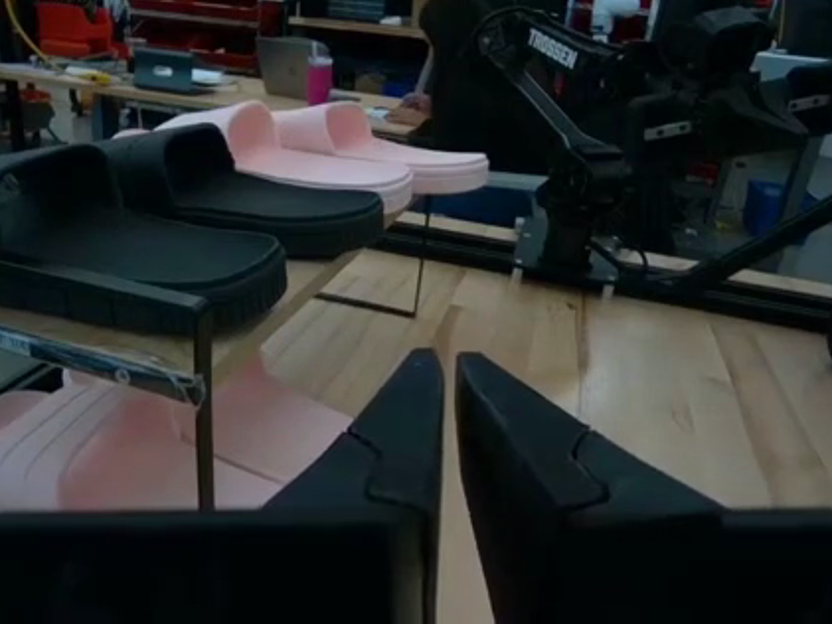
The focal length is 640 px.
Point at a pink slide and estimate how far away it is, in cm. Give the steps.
Pixel: (319, 129)
Opposite edges: (278, 110), (483, 183)
Apparent size = √((483 − 278)² + (183 − 110)²) = 218 px
Real size ≈ 19.1 cm
Distance from the camera = focal length × real size ÷ apparent size = 640 × 19.1 ÷ 218 = 56.1 cm
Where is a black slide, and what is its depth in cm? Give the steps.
Pixel: (182, 186)
Opposite edges: (99, 144), (380, 231)
Apparent size = √((380 − 99)² + (231 − 144)²) = 294 px
Real size ≈ 17.2 cm
Distance from the camera = focal length × real size ÷ apparent size = 640 × 17.2 ÷ 294 = 37.4 cm
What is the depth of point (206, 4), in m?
4.679
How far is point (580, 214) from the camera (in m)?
0.759
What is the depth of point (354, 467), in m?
0.066
